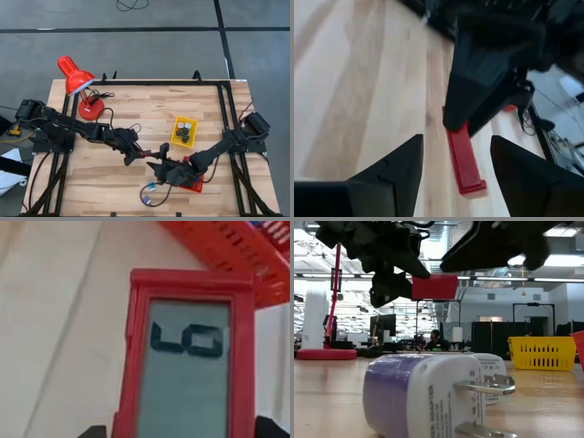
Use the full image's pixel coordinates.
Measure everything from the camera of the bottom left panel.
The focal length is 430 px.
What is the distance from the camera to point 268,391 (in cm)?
31.7

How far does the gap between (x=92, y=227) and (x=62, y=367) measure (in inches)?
4.10

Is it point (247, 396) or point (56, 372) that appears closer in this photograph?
point (247, 396)

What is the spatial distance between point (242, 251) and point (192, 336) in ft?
0.681

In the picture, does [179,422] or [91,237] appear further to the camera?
[91,237]

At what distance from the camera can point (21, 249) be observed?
24.7 centimetres

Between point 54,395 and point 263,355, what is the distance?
0.581 ft

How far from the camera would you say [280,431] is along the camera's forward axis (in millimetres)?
95

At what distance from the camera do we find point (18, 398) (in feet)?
0.692

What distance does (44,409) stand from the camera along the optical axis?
0.706 ft

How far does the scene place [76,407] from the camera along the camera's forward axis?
0.226 m

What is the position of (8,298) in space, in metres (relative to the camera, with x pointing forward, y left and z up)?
(0.230, 0.073, 0.016)

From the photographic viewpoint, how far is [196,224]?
30.7 cm

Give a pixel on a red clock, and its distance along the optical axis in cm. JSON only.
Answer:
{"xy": [180, 387], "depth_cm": 10.8}

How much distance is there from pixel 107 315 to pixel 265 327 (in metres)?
0.147

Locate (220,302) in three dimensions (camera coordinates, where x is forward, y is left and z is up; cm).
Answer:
(11.8, -2.1, 0.7)

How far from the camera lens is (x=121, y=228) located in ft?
0.982

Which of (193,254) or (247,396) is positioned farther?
(193,254)
